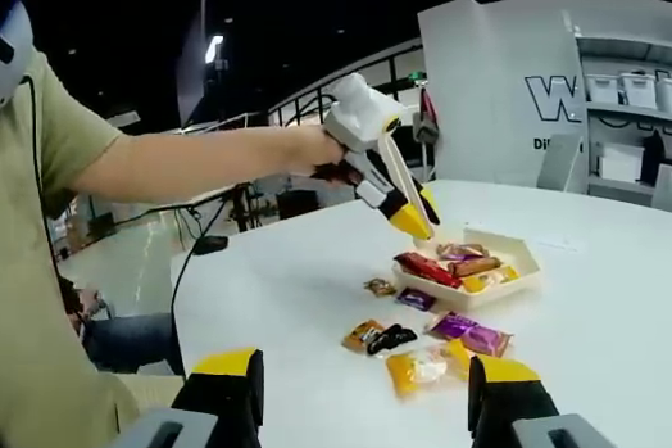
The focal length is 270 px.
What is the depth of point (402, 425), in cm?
16.1
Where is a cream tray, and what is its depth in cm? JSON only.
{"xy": [520, 249], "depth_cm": 36.9}
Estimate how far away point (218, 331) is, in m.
0.29
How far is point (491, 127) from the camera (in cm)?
226.9
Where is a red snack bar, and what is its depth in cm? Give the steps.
Location: (427, 267)
Endpoints: (396, 255), (461, 283)
Span in the image = sqrt((461 - 396)**2 + (283 - 255)**2) = 71 px
True span ~ 9.5 cm
Distance = focal length * true span / span in the image = 270 * 9.5 / 71 = 36.1 cm
